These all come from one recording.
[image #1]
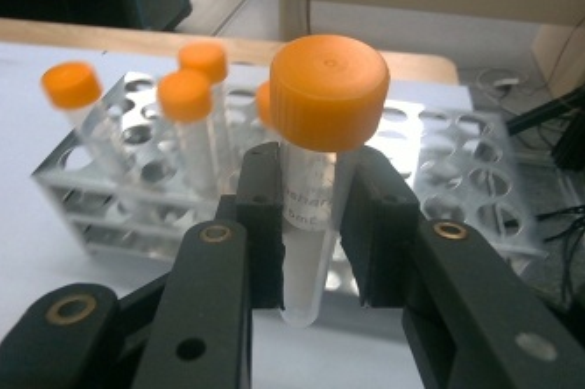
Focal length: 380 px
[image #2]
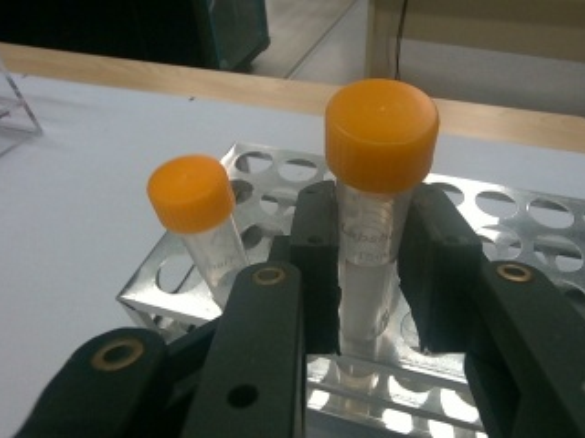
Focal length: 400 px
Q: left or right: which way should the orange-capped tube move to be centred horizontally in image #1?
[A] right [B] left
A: A
